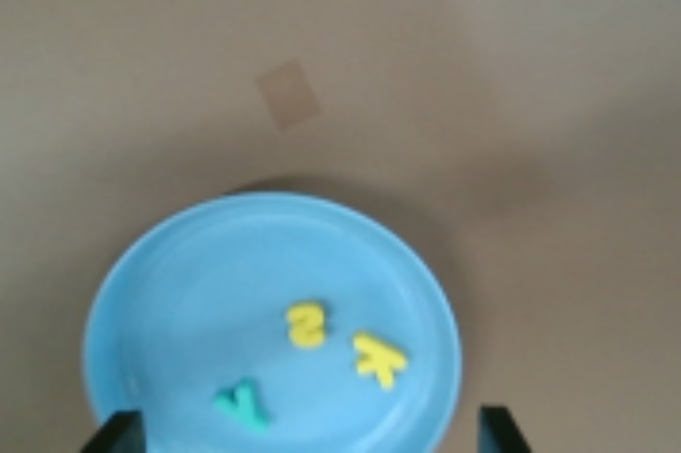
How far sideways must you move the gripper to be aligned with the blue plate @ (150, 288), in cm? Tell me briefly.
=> 9.5 cm to the left or so.
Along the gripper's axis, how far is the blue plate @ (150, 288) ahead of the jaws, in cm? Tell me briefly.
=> About 13.3 cm, forward only.
